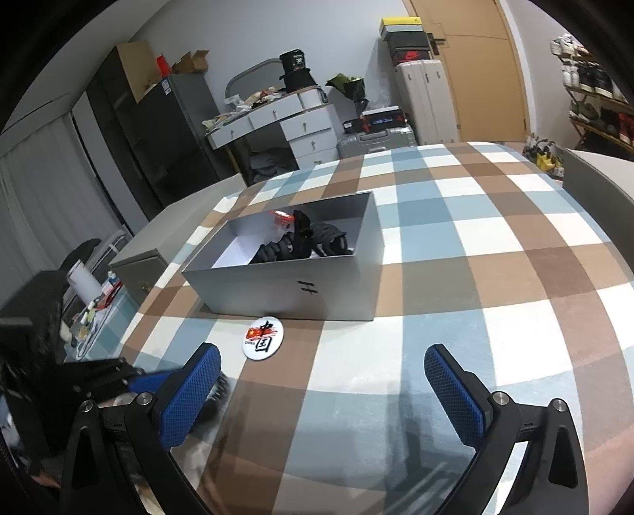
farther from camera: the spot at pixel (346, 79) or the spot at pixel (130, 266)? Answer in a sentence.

The farther one is the spot at pixel (346, 79).

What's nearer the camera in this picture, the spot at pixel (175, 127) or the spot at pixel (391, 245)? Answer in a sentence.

Pretty sure it's the spot at pixel (391, 245).

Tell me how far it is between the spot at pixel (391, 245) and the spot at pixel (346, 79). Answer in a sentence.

They're about 67.0in apart.

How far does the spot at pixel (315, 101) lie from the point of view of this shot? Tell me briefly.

Looks like 52.8in.

